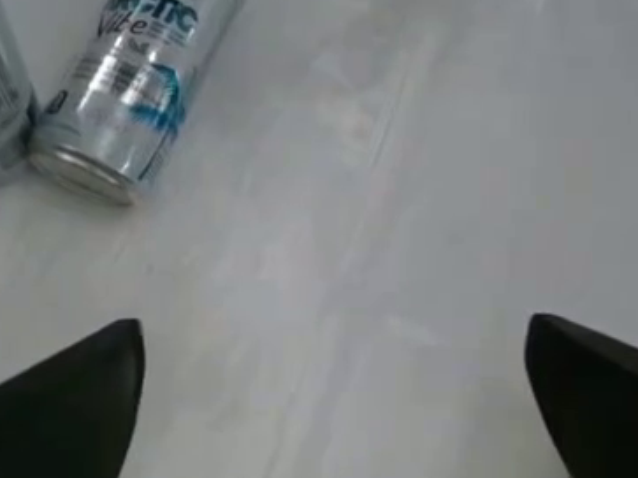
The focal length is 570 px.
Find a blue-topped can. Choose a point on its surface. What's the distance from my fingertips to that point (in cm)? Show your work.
Where the fingertips would meet: pixel (336, 355), depth ≈ 10.9 cm
Blue-topped can: pixel (113, 118), depth ≈ 24.7 cm
Ahead = object depth − fingertip depth = 24.7 − 10.9 = 13.8 cm
Right of the fingertips ≈ -8.3 cm
Down from the fingertips ≈ -7.9 cm
Distance = √(ahead² + right² + down²) = √(13.8² + (-8.3)² + (-7.9)²) = 17.9 cm
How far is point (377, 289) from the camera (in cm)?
32.5
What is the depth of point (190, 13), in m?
0.265
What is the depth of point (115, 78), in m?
0.251
